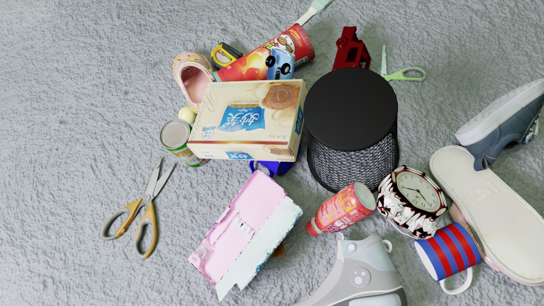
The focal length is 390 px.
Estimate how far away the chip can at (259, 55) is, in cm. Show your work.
Edge pixels: (216, 80), (303, 28)
Real size across the line of sight ≈ 22.5 cm
Size in the image = √((303 - 216)² + (80 - 28)²) = 101 px
Distance from the camera = focal length · real size / size in the image = 390 · 22.5 / 101 = 86.9 cm
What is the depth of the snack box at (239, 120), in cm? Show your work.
Edge pixels: (195, 120), (304, 120)
Real size across the line of sight ≈ 20.9 cm
Size in the image = 304 - 195 = 109 px
Distance from the camera = focal length · real size / size in the image = 390 · 20.9 / 109 = 74.8 cm
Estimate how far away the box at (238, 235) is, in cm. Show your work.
Edge pixels: (283, 188), (210, 283)
Real size across the line of sight ≈ 22.6 cm
Size in the image = √((283 - 210)² + (283 - 188)²) = 120 px
Distance from the camera = focal length · real size / size in the image = 390 · 22.6 / 120 = 73.5 cm
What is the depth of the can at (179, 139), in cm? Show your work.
Edge pixels: (171, 119), (196, 167)
Real size across the line of sight ≈ 11.3 cm
Size in the image = √((196 - 171)² + (167 - 119)²) = 54 px
Distance from the camera = focal length · real size / size in the image = 390 · 11.3 / 54 = 81.6 cm
